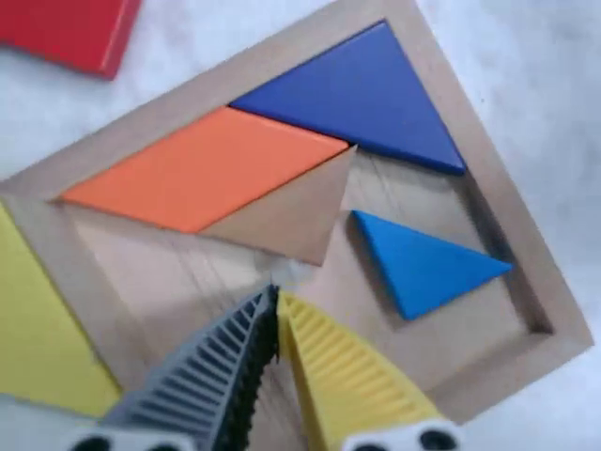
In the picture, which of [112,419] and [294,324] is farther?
[294,324]

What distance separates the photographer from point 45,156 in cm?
11.9

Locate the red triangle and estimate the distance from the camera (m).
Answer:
(69, 28), 0.113 m

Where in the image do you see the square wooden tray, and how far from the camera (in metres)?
(188, 104), 0.115 metres

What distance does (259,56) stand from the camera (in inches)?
4.57

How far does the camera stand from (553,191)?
13.2 centimetres

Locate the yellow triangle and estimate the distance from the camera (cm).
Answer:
[38,330], 11.4 cm

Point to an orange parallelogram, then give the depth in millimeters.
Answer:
(201, 168), 114 millimeters

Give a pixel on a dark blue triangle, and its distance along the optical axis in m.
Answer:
(361, 88), 0.117 m

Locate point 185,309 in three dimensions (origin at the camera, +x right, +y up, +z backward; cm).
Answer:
(-3.3, -2.4, -12.3)

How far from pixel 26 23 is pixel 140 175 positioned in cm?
5.0

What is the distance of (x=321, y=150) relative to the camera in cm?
11.7

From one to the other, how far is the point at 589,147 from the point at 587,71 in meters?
0.023

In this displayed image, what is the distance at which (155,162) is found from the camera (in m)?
0.113

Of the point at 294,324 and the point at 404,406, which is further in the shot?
the point at 294,324

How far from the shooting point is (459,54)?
12.9cm

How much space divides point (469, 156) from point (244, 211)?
66mm

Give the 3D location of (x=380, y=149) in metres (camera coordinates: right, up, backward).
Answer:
(0.023, 0.021, -0.119)

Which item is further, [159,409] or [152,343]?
[152,343]

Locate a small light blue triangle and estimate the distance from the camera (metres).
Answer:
(423, 264), 0.120 metres

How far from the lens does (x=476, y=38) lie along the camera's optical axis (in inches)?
5.08

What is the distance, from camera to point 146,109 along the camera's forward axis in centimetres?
11.4

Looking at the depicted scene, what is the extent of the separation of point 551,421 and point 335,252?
88 mm
